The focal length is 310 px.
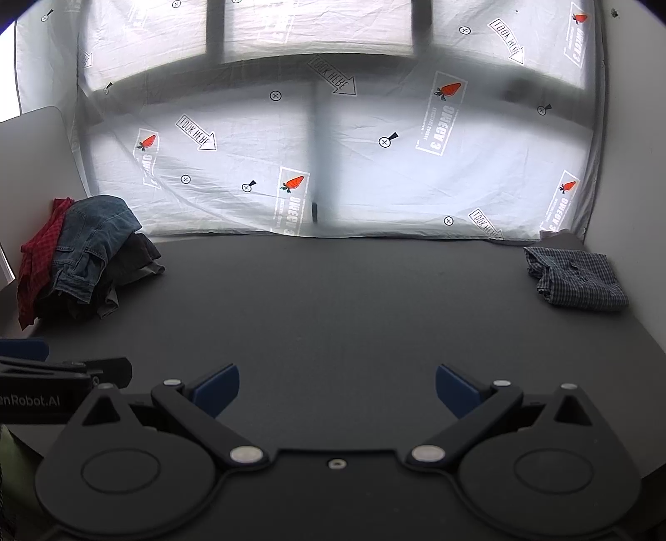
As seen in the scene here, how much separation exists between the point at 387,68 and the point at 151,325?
81.6cm

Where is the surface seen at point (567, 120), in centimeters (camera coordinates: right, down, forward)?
(68.4, -50.6, 64.1)

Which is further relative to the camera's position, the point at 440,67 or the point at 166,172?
the point at 166,172

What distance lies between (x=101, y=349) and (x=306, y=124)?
0.722m

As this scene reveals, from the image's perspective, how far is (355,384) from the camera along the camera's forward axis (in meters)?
0.464

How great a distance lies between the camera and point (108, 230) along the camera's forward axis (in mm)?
613

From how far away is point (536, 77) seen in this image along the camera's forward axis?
58.1cm

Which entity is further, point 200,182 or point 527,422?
point 200,182

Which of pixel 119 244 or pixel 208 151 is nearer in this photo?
pixel 119 244

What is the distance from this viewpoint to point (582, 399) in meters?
0.066

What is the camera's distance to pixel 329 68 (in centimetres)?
63.8

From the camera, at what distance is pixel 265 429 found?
1.291ft

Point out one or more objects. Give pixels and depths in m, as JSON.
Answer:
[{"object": "folded blue-checked shirt", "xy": [577, 277], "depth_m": 0.630}]

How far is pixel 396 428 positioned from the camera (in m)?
0.398

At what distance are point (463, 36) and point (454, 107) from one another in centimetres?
21.1

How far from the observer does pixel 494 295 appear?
2.163 feet

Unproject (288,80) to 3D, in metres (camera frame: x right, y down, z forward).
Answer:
(-0.132, -0.534, 0.659)

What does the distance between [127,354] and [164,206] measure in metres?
0.585
